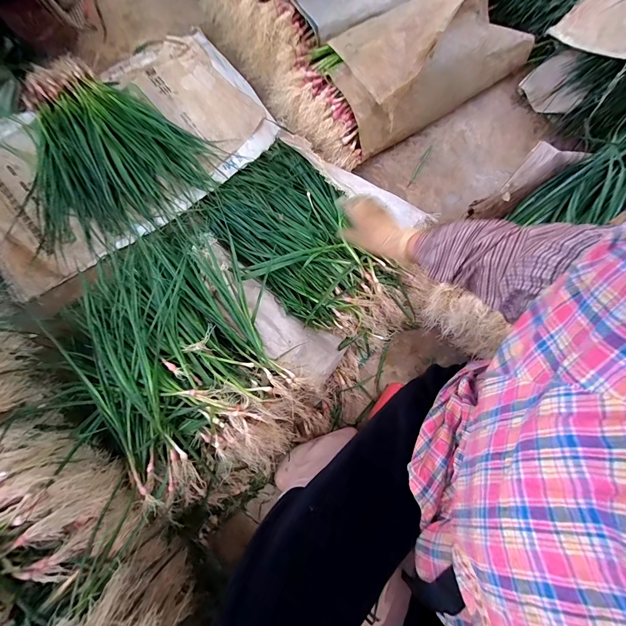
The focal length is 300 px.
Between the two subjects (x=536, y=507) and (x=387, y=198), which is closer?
(x=536, y=507)

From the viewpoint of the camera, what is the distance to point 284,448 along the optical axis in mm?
680

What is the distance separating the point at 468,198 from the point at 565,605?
35.79 inches

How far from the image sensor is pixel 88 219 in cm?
85.7

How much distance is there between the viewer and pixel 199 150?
34.77 inches

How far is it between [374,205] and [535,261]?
0.338 meters

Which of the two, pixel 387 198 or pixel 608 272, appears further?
pixel 387 198

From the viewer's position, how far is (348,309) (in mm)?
725

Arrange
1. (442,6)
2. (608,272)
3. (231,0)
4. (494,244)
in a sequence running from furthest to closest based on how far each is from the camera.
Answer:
(231,0)
(442,6)
(494,244)
(608,272)

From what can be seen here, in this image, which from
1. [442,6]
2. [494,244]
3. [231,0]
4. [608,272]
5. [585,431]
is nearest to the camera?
[585,431]

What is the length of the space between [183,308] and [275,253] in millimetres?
250

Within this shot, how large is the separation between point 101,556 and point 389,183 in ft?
3.464

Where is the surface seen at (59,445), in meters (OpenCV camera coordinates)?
(-0.480, 0.251, 0.567)

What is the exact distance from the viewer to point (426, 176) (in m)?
0.882

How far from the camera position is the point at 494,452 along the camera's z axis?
0.237 m

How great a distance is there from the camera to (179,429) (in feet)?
1.979

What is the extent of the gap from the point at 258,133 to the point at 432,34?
49.3 cm

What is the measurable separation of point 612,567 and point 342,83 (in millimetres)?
932

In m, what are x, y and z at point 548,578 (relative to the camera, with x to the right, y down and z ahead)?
(0.140, 0.158, 0.178)

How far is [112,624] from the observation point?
45.8 cm

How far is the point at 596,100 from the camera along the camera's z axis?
0.766m

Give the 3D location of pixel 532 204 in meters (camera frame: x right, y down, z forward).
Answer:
(0.534, -0.265, 0.727)

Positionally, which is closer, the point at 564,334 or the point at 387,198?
the point at 564,334
